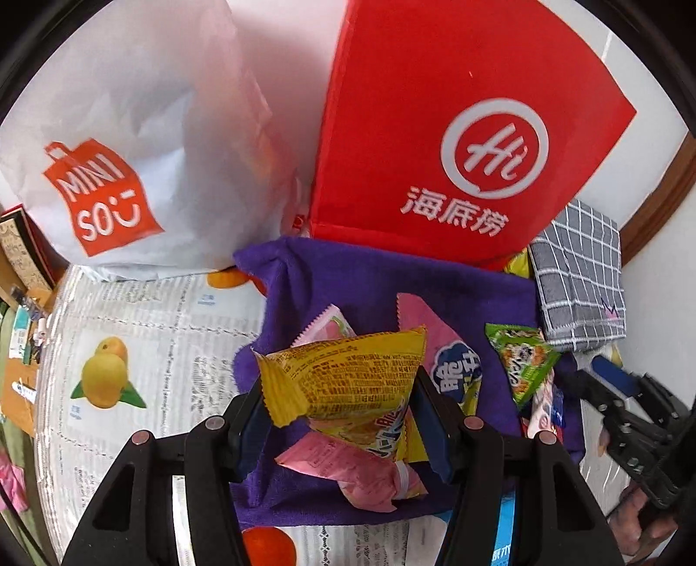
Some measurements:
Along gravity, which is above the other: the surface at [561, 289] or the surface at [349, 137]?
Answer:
surface at [349, 137]
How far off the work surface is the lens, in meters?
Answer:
0.203
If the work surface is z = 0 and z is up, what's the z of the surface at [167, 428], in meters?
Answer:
0.000
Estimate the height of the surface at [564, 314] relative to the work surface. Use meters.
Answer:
0.053
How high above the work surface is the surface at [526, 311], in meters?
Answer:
0.017
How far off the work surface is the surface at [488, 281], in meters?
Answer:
0.029
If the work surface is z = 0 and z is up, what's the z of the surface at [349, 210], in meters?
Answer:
0.067
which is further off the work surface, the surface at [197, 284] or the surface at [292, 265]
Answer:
surface at [292, 265]
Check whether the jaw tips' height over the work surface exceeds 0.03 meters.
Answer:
yes
